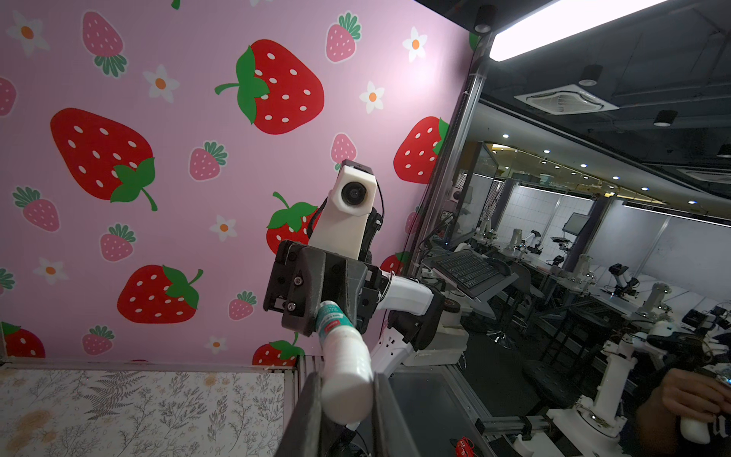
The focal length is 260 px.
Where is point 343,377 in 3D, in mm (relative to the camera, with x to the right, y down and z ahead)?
(-4, 42, 81)

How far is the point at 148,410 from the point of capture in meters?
0.557

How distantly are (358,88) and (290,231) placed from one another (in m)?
0.364

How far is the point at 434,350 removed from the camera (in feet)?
2.851

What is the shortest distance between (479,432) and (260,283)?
714 millimetres

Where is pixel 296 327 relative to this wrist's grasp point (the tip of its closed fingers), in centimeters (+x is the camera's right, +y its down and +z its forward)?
(-4.8, 1.6, 10.6)

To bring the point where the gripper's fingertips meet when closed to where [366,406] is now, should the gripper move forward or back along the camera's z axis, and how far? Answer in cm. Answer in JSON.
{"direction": "back", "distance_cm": 1.9}

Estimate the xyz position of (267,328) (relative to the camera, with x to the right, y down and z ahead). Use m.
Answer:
(-0.259, 0.247, 0.741)

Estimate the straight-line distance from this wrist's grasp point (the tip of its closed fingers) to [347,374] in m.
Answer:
0.017

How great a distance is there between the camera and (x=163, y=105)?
1.728 feet

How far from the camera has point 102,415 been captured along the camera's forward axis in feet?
1.731

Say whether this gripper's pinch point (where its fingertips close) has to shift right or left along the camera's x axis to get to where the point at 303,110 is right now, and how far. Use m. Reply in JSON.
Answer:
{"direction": "left", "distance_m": 0.122}

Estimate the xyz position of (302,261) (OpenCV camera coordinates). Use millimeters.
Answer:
(-44, 19, 209)

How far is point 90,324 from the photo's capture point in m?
0.633

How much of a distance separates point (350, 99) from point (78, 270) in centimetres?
73.1

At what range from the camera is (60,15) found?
455 millimetres

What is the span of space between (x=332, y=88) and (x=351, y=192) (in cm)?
45.8

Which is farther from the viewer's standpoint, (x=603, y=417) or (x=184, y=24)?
(x=603, y=417)

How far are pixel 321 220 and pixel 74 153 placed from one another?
2.060 ft

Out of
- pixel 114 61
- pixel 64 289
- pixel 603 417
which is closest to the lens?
pixel 114 61

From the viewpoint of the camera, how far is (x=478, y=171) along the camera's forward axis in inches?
22.90

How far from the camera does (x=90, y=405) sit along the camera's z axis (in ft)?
1.763

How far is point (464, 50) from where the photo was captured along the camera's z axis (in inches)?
24.67

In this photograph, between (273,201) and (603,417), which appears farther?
(603,417)

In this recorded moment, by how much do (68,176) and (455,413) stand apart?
3.567 feet

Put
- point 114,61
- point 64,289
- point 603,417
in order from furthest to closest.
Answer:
point 603,417
point 64,289
point 114,61

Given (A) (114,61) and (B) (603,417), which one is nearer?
(A) (114,61)
